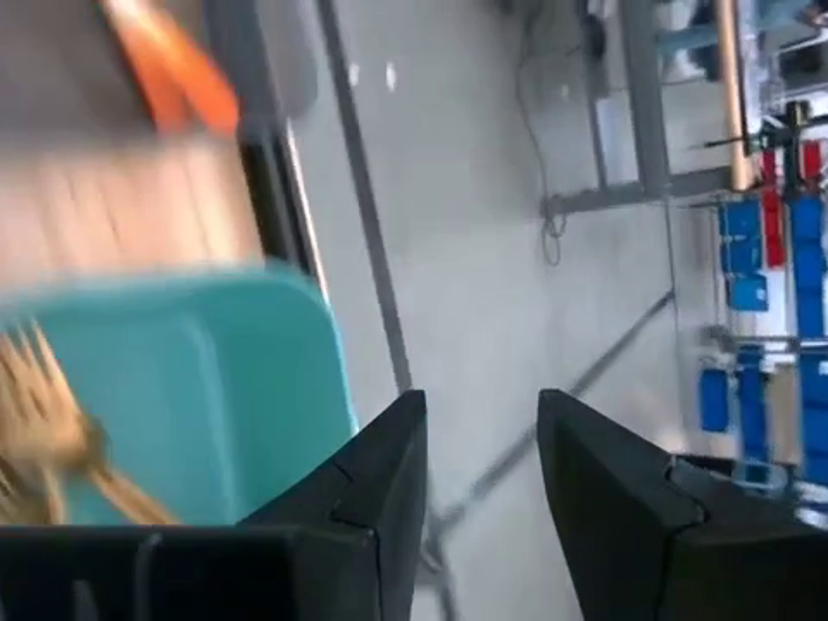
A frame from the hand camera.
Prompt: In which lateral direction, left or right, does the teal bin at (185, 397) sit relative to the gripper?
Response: Left, as far as I can tell.

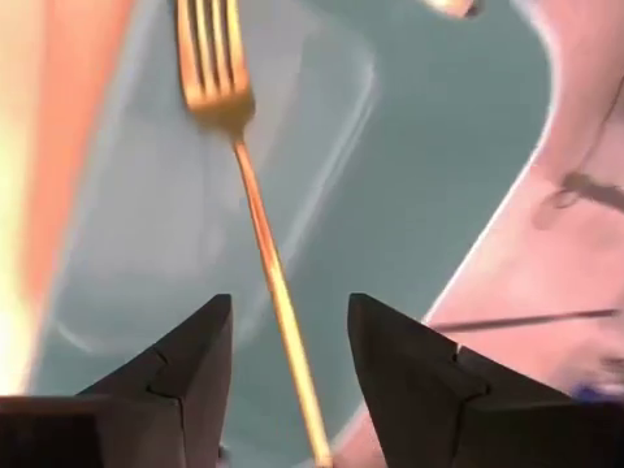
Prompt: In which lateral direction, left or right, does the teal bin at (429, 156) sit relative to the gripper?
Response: Right, as far as I can tell.

